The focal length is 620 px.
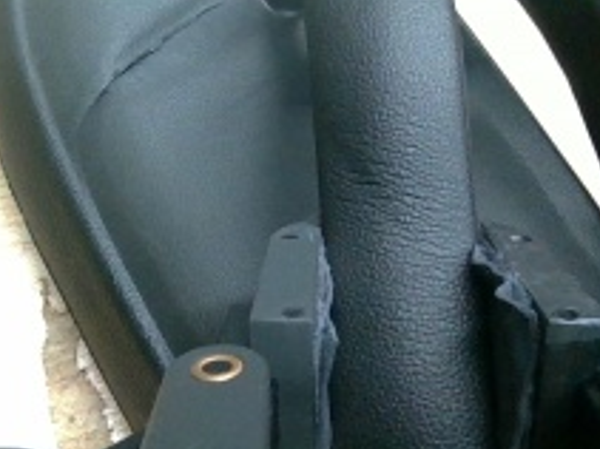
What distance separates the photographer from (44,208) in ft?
0.34

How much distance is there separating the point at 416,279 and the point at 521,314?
0.060 ft

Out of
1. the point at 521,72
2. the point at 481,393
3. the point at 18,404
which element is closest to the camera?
the point at 481,393

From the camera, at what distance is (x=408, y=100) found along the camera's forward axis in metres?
0.10

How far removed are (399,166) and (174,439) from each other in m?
0.06

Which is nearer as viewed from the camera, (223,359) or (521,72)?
(223,359)

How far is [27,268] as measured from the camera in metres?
0.13

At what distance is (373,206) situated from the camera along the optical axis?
98 millimetres

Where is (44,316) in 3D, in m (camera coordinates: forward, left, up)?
(0.123, 0.050, -0.018)

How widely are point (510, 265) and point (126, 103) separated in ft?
0.30

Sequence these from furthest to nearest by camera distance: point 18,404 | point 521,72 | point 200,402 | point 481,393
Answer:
point 521,72 > point 18,404 > point 481,393 > point 200,402

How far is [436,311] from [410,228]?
0.045 ft

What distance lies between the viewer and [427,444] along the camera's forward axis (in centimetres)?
8.4

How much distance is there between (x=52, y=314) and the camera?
12.3cm

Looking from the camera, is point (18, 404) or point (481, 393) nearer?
point (481, 393)

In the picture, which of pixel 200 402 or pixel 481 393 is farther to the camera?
pixel 481 393

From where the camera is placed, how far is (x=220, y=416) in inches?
2.52

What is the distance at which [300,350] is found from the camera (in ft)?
0.25

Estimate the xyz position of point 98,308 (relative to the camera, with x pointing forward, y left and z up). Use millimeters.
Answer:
(97, 31, -13)

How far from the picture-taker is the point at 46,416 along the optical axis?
0.11 metres

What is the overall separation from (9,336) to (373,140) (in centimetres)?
7.8

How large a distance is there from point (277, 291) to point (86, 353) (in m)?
0.05

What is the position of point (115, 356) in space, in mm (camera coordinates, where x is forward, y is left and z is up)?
(96, 28, -21)
